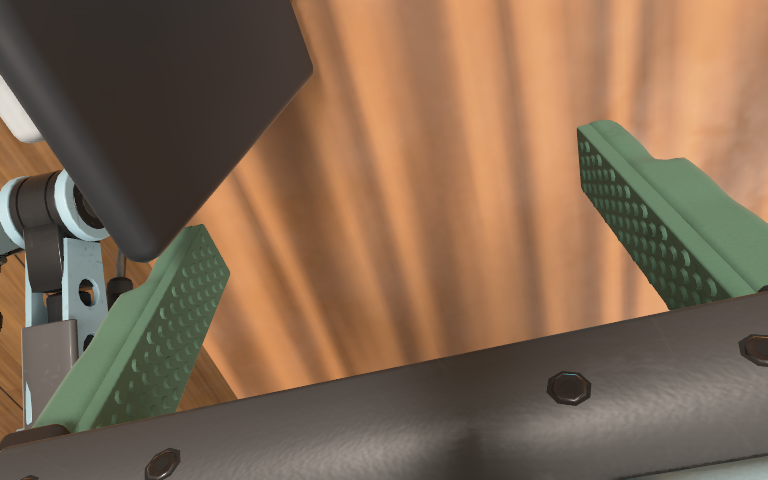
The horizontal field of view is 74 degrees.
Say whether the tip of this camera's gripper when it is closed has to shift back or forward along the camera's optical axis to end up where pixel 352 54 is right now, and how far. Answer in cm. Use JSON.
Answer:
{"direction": "forward", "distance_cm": 8.2}

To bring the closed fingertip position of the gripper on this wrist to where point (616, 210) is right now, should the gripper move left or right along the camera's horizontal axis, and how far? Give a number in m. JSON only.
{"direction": "right", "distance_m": 0.054}

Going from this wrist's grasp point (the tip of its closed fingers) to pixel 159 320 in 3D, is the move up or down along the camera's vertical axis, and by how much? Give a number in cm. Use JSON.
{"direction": "down", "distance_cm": 2.9}

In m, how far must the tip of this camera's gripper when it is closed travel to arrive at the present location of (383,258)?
0.146

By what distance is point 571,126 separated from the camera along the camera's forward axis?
0.255 metres

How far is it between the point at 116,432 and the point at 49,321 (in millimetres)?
632

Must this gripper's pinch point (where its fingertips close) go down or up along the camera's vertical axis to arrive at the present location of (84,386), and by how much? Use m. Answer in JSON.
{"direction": "down", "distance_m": 0.040}

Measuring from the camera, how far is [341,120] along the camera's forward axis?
0.252 meters

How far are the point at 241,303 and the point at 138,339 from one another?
205 millimetres

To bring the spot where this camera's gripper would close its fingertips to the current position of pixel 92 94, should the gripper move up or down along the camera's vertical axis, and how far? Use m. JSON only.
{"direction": "up", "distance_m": 0.019}

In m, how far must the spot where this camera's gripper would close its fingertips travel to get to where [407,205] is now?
0.127

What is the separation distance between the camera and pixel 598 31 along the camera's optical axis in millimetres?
230

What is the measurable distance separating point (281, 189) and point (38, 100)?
0.579 feet

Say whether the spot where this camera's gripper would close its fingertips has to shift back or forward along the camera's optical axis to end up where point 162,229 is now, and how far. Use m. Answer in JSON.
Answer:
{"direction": "back", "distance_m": 0.034}

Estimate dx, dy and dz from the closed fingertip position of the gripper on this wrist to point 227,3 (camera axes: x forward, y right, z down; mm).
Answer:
(8, -51, -64)

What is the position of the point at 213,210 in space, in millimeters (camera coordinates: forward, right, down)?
(279, -93, -16)

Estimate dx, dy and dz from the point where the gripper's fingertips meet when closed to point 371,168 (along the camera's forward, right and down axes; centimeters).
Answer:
(11.4, -0.8, -2.7)

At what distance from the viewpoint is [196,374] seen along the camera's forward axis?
140.9 cm

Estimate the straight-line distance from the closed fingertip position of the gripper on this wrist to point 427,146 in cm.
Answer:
11.5

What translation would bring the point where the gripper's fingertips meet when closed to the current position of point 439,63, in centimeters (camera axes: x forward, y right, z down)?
(8.5, 2.4, -7.2)
